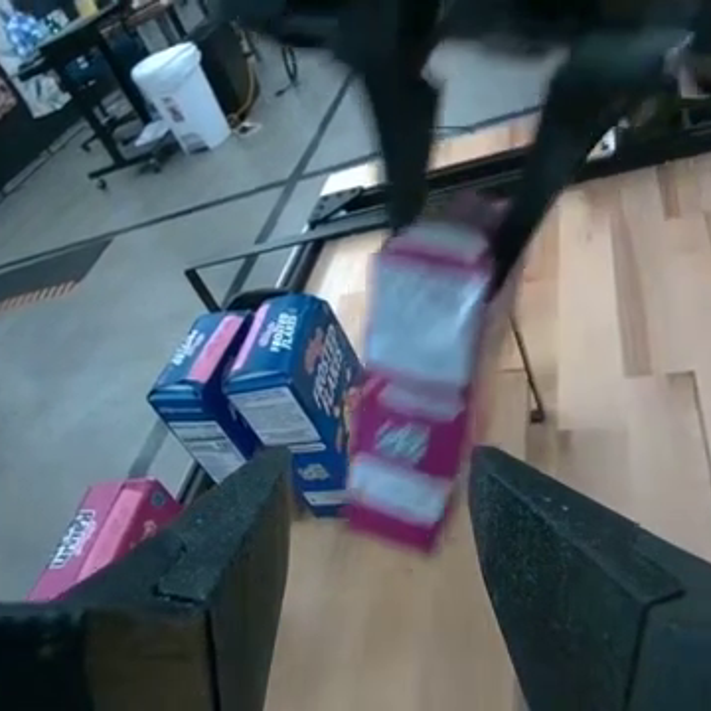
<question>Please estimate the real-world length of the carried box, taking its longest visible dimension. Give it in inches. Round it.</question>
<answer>4</answer>
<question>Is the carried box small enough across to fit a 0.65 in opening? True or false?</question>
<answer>False.</answer>
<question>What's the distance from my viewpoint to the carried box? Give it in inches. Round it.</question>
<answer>8</answer>
